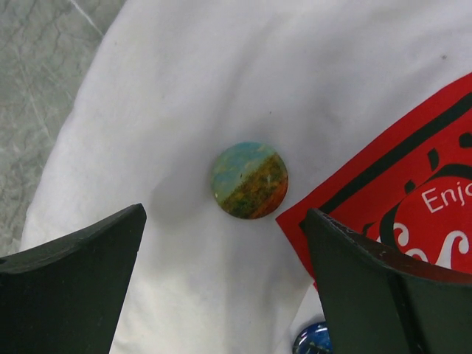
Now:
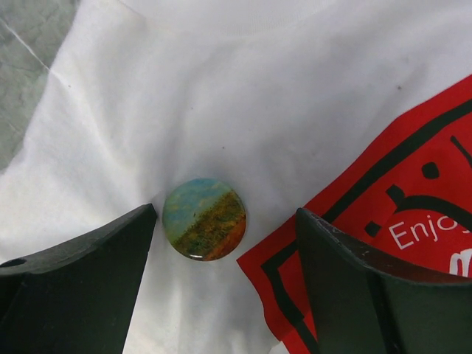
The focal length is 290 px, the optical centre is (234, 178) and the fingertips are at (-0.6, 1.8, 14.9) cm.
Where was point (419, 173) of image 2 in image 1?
[456, 142]
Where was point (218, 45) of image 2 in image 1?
[274, 14]
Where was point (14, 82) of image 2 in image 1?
[72, 52]
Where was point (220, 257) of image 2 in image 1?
[264, 215]
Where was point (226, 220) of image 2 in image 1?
[270, 180]
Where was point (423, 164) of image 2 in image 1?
[460, 134]
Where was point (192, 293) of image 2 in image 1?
[236, 248]
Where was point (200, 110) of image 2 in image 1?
[251, 76]
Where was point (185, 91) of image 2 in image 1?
[238, 57]
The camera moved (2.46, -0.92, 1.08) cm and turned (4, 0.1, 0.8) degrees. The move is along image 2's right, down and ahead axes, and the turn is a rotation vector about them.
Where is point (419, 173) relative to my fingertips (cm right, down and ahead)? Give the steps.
In image 1: (456, 142)
Lens distortion: small
Without the rotation = (456, 142) rotated by (-4, -0.1, -0.8) degrees = (453, 159)
Shift in x = 453 − 419 = 34 px
Pixels from centre = 453 − 234 = 219 px
Depth = (focal length × move right − pixels from centre × move ahead) / shift = (290 × 2.46 − 219 × 1.08) / 34 = (713.4 − 236.52) / 34 = 476.88 / 34 = 14.0 cm
Right of the camera = (x − centre x) × depth / focal length = (419 − 234) × 14.0 / 290 = 8.9 cm
Down from the camera = (y − centre y) × depth / focal length = (173 − 178) × 14.0 / 290 = -0.2 cm
Offset = (right, down, depth) − fingertips = (8.9, -0.2, 14.0) − (-0.6, 1.8, 14.9) = (9.5, -2.0, -0.9) cm
Between the fingers? no
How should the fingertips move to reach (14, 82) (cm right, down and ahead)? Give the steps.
In image 1: (72, 52)
Lens distortion: small
Without the rotation = (72, 52) rotated by (-4, -0.1, -0.8) degrees = (74, 77)
Shift in x = 74 − 14 = 60 px
Pixels from centre = 74 − 234 = -160 px
Depth = (focal length × move right − pixels from centre × move ahead) / shift = (290 × 2.46 − (-160) × 1.08) / 60 = (713.4 − (-172.8)) / 60 = 886.2 / 60 = 14.8 cm
Right of the camera ≈ -11.4 cm
Down from the camera ≈ -5.0 cm
Offset = (right, down, depth) − fingertips = (-11.4, -5.0, 14.8) − (-0.6, 1.8, 14.9) = (-10.8, -6.8, -0.1) cm
Between the fingers? no
